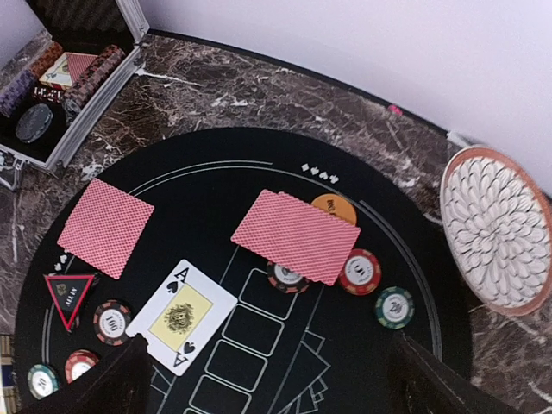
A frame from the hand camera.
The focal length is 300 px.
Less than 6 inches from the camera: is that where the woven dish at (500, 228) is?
no

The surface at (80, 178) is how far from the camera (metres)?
approximately 0.291 metres

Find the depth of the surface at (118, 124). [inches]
approximately 12.7 inches

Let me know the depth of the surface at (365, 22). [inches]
approximately 11.5 inches

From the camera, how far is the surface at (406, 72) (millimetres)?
approximately 327 millimetres

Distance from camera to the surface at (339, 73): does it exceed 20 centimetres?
yes

